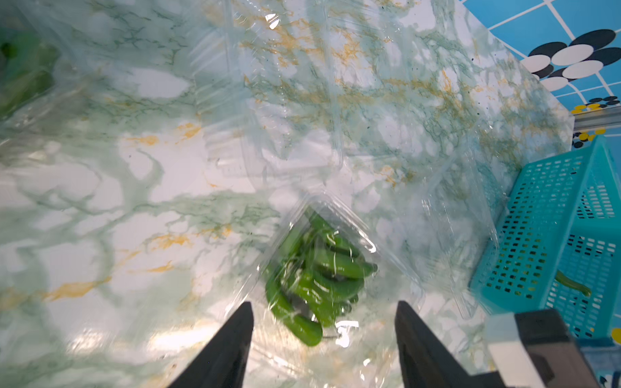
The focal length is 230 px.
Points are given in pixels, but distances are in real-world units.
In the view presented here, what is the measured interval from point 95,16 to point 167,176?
124 millimetres

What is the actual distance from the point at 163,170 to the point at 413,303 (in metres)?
0.346

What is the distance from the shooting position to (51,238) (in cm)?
17.6

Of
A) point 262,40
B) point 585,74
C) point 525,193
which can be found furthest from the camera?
point 585,74

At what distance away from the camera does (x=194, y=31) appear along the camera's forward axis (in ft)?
0.668

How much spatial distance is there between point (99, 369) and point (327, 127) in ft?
0.930

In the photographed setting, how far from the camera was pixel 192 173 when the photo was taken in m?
0.209

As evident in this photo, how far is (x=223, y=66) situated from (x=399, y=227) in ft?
0.908

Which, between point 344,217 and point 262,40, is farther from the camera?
point 344,217

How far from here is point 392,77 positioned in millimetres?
297

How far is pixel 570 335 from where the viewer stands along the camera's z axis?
0.424 feet

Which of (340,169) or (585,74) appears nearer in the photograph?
(340,169)

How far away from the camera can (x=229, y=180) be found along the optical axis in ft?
0.728

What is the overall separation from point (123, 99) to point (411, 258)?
0.361 meters

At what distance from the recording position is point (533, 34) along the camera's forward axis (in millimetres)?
384

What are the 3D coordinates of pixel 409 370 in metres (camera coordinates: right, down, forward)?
(0.036, 0.060, 0.083)

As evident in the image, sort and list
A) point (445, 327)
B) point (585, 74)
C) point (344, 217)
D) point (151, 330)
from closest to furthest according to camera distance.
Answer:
point (151, 330) < point (344, 217) < point (445, 327) < point (585, 74)

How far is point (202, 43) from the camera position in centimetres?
20.7

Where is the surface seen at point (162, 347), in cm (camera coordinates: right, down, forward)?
(-12.8, 12.4, 20.7)

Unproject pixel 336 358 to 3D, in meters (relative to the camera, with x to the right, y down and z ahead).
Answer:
(0.032, 0.185, 0.279)

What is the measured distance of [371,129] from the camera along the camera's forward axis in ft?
0.937

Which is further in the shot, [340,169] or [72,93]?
[340,169]

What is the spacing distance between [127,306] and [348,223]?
0.221 metres
